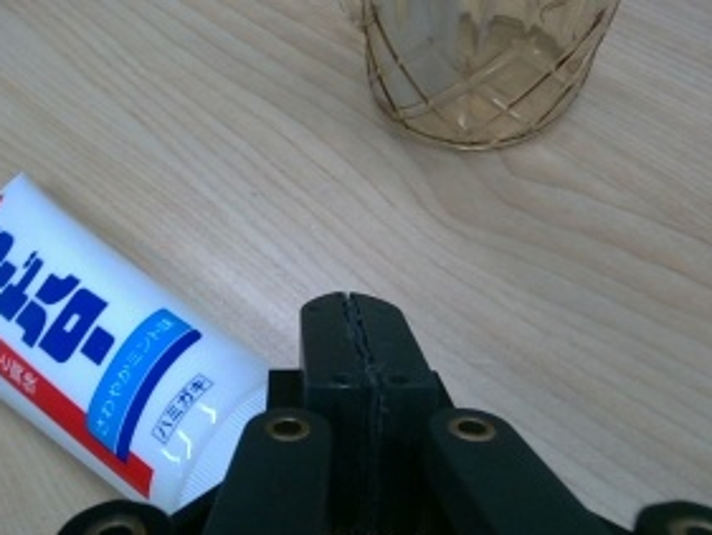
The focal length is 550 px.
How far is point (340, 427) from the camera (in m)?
0.079
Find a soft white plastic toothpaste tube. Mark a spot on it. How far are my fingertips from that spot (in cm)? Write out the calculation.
Where the fingertips would meet: at (344, 336), depth: about 11.2 cm
Soft white plastic toothpaste tube: at (74, 343), depth: about 13.6 cm
Ahead = object depth - fingertip depth = 13.6 - 11.2 = 2.4 cm
Right of the fingertips: about -6.5 cm
Down from the fingertips: about 0.3 cm
Distance = sqrt(ahead^2 + right^2 + down^2) = sqrt(2.4^2 + (-6.5)^2 + 0.3^2) = 6.9 cm
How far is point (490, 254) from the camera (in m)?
0.157
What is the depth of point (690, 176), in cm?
16.1
